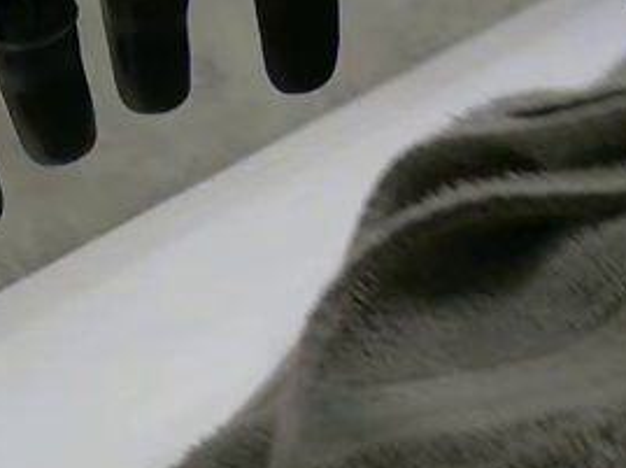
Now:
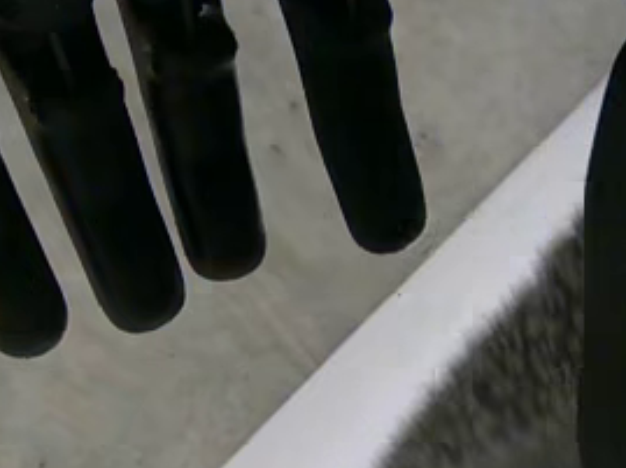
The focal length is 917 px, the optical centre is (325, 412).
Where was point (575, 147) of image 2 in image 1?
[355, 123]
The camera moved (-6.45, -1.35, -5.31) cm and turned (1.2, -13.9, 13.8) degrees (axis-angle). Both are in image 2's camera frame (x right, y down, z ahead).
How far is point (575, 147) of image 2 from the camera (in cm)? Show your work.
In image 1: (355, 123)
Lens distortion: small
Without the rotation = (355, 123) rotated by (-1.2, 13.9, -13.8) degrees = (510, 110)
Parallax in x = 510 - 575 = -65 px
Pixels from centre = 510 - 325 = 185 px
Depth = (focal length · move right - pixels from centre · move ahead) / parallax = (917 · (-6.45) - 185 · (-5.31)) / (-65) = (-5914.65 - (-982.35)) / (-65) = -4932.3 / (-65) = 75.9 cm
